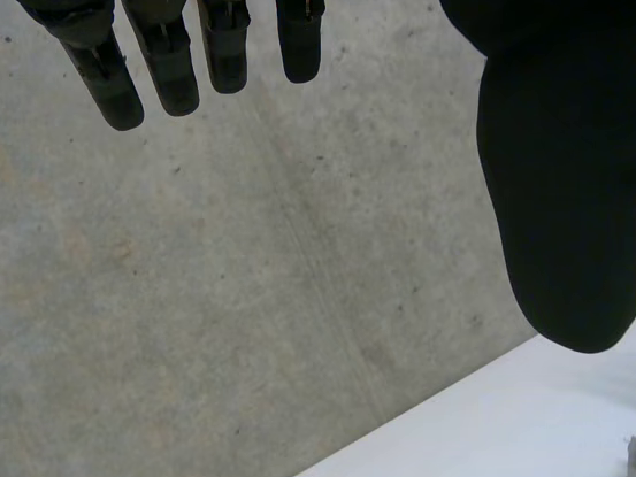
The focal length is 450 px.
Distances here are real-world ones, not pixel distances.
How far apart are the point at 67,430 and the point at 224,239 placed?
13.28 inches

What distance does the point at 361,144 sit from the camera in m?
0.733

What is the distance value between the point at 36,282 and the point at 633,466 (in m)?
0.702

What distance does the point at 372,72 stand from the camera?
0.745 m

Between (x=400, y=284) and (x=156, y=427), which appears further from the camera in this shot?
(x=400, y=284)

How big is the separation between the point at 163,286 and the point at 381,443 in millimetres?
390

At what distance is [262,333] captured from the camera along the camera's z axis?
0.677m

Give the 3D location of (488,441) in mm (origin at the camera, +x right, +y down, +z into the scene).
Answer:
(208, 250, 550)

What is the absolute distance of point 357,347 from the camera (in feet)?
2.330

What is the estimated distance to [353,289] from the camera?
2.345 feet

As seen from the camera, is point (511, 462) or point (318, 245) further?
point (318, 245)

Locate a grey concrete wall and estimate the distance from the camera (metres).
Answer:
(234,307), 0.669 metres

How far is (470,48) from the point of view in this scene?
792 millimetres

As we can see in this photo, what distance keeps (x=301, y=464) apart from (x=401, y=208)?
1.407 feet

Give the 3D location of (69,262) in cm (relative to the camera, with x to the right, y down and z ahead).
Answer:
(-34.5, 3.4, 62.1)

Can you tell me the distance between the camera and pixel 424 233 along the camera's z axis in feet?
2.459

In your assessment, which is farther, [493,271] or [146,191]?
[493,271]

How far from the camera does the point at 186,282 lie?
65.6cm
